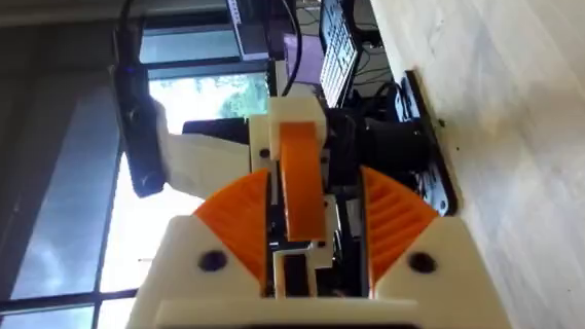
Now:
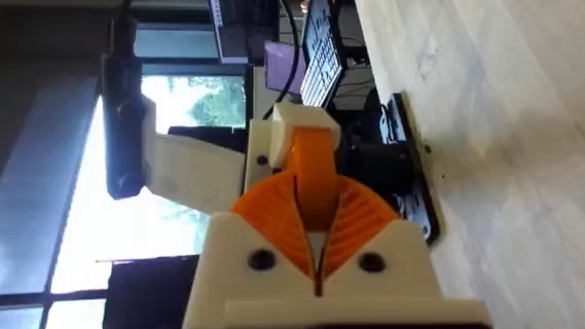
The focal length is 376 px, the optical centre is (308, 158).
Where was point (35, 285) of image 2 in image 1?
[86, 285]
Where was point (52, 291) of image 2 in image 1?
[101, 290]
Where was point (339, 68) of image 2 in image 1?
[355, 52]
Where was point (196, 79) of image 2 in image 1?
[222, 79]
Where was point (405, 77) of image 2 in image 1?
[416, 53]
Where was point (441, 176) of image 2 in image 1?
[456, 148]
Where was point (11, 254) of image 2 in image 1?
[64, 257]
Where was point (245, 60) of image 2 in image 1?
[265, 55]
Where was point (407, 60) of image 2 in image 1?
[417, 35]
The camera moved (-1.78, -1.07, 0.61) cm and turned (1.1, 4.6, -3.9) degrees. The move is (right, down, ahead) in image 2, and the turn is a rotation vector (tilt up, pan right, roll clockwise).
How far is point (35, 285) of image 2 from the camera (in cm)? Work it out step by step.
Same point in image 1: (86, 285)
Lens distortion: small
Corrected for the turn = (86, 285) rotated by (-1.1, -4.6, 3.9) degrees = (32, 283)
Parallax in x = 32 − 35 = -3 px, too small to triangulate
Depth ≈ 207.9 cm
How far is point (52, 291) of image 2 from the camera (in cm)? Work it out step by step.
Same point in image 1: (101, 290)
Lens distortion: small
Corrected for the turn = (101, 290) rotated by (-1.1, -4.6, 3.9) degrees = (49, 289)
Parallax in x = 49 − 52 = -3 px, too small to triangulate
Depth ≈ 210.0 cm
